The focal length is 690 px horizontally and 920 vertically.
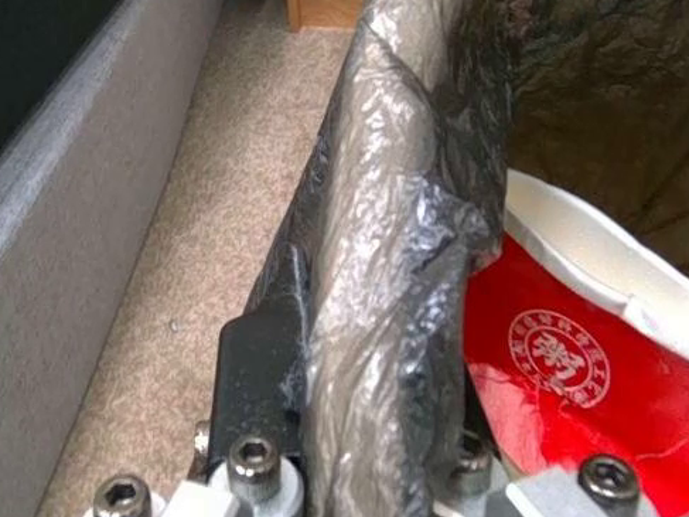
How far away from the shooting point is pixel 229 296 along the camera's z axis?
0.640 meters

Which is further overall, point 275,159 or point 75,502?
point 275,159

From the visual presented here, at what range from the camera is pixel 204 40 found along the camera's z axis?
828 millimetres

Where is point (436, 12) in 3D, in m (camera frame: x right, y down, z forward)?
(0.017, -0.035, 0.133)

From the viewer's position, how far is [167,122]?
2.366 feet

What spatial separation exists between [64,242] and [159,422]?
13.3 cm

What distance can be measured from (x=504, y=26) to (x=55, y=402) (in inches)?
18.05

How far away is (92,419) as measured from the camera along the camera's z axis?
1.832 feet

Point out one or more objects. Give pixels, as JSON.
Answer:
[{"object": "red wrapper", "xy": [669, 407]}]

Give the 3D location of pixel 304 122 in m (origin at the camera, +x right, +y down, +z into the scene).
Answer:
(-0.048, -0.118, 0.800)

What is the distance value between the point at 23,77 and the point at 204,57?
0.381m

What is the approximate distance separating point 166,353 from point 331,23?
47.5 centimetres

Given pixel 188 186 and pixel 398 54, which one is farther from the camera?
pixel 188 186

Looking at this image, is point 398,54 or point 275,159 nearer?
point 398,54

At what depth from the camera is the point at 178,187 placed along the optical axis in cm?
73.5

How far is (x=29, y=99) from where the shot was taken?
1.588ft

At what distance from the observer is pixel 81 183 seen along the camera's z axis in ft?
1.758

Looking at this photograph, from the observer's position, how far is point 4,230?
44.4 cm
